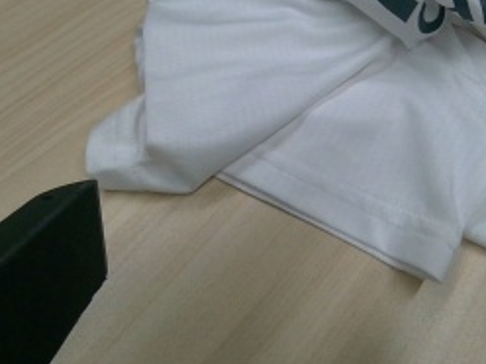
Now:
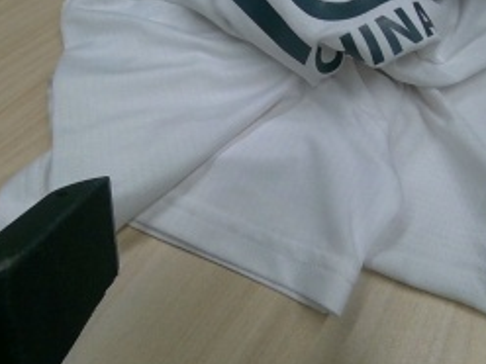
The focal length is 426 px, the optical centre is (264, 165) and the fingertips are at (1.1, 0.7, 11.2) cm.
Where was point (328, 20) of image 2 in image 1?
out of view
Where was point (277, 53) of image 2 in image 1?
[375, 10]
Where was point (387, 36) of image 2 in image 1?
out of view
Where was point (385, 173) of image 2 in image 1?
out of view
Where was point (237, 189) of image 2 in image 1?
[329, 148]
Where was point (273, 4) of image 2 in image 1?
out of view
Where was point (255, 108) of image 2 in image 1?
[348, 67]
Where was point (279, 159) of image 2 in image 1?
[373, 120]
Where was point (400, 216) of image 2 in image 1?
out of view
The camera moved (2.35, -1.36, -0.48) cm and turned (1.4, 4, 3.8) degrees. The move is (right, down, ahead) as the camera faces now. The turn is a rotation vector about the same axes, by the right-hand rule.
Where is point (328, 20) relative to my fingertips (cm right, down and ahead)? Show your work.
Same point in image 1: out of view, so can't triangulate
Estimated depth ≈ 16.6 cm
Right of the camera = (x - centre x) · depth / focal length = (328 - 264) · 16.6 / 426 = 2.5 cm
Down from the camera = (y - centre y) · depth / focal length = (20 - 165) · 16.6 / 426 = -5.7 cm
From the fingertips = (right, down, depth) - fingertips = (2.5, -5.7, 16.6) - (1.1, 0.7, 11.2) = (1.4, -6.4, 5.4) cm
Between the fingers? no
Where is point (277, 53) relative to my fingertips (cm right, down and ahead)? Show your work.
Same point in image 1: (375, 10)
Lens distortion: small
With the camera's turn undone = (375, 10) rotated by (-1.4, -4, -3.8) degrees = (333, 18)
Shift in x = 333 - 277 = 56 px
Pixels from centre = 333 - 264 = 69 px
Depth = (focal length · move right - pixels from centre · move ahead) / shift = (426 · 2.35 - 69 · (-0.48)) / 56 = (1001.1 - (-33.12)) / 56 = 1034.22 / 56 = 18.5 cm
Right of the camera = (x - centre x) · depth / focal length = (277 - 264) · 18.5 / 426 = 0.6 cm
Down from the camera = (y - centre y) · depth / focal length = (53 - 165) · 18.5 / 426 = -4.9 cm
From the fingertips = (right, down, depth) - fingertips = (0.6, -4.9, 18.5) - (1.1, 0.7, 11.2) = (-0.5, -5.6, 7.3) cm
Between the fingers? no
